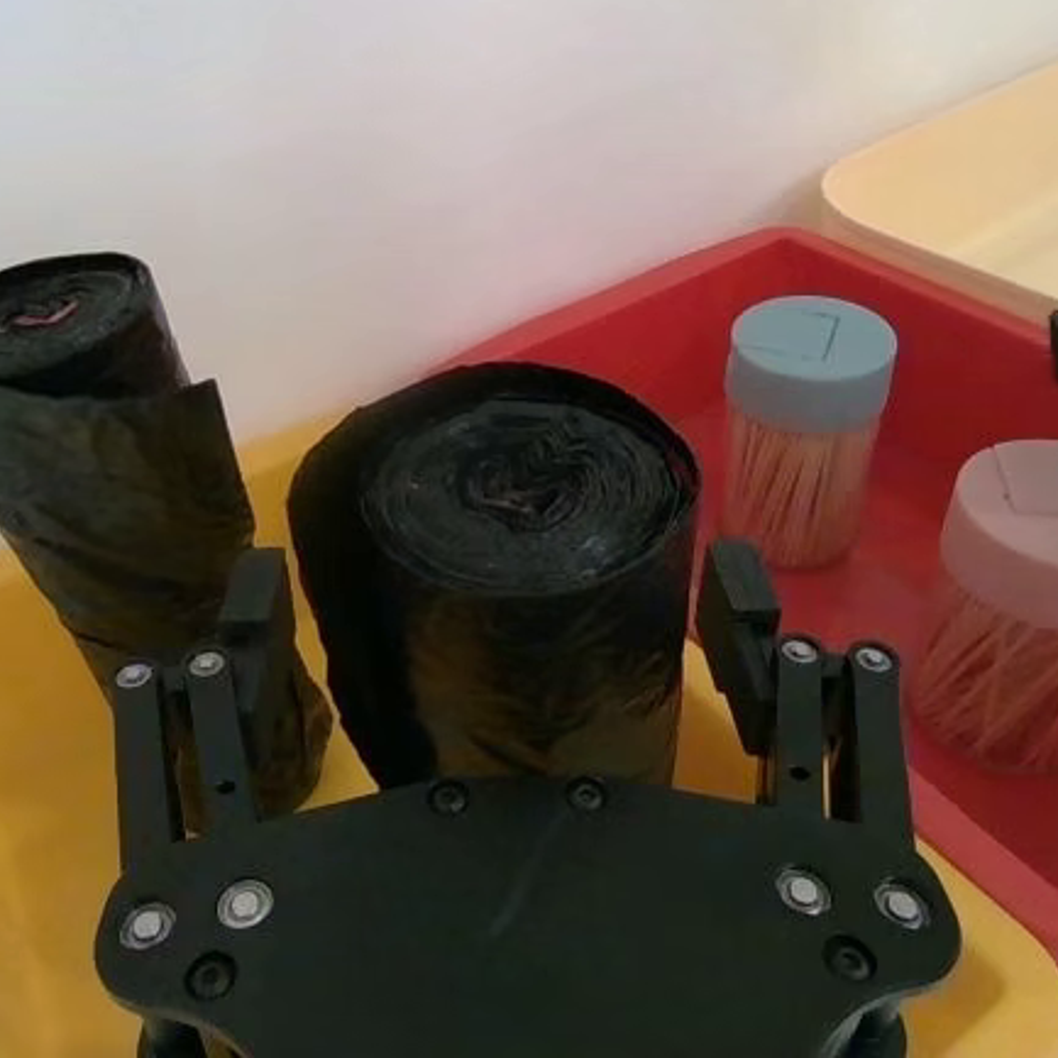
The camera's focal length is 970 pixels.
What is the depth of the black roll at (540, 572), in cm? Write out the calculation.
True size ≈ 5.4 cm
Opposite edges: (302, 577), (691, 570)
Apparent size = √((691 − 302)² + (577 − 570)²) = 389 px
Depth = focal length × true size ÷ apparent size = 970 × 5.4 ÷ 389 = 13.5 cm
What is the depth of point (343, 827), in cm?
10.4
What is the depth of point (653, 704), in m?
0.138
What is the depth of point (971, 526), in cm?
23.3
